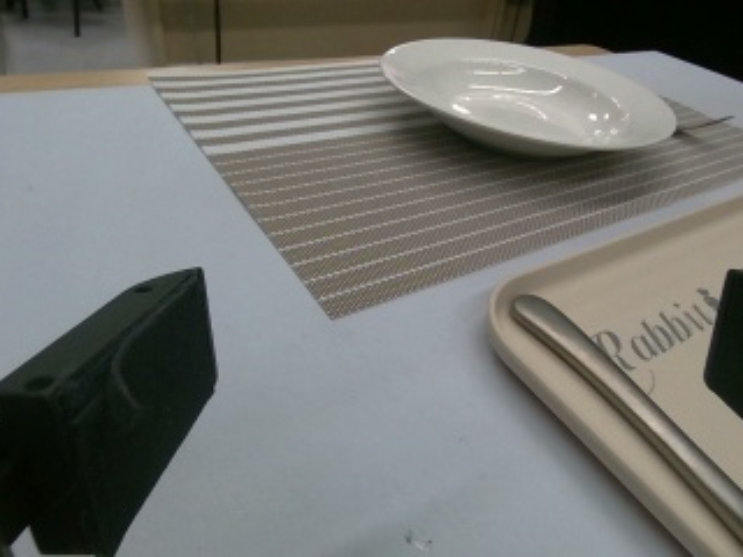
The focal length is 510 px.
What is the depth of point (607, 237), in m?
0.281
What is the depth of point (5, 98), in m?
0.314
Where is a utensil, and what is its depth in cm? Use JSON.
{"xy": [537, 316], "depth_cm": 20.6}
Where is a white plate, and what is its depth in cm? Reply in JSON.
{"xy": [528, 98], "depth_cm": 42.4}
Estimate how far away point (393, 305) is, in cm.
21.4
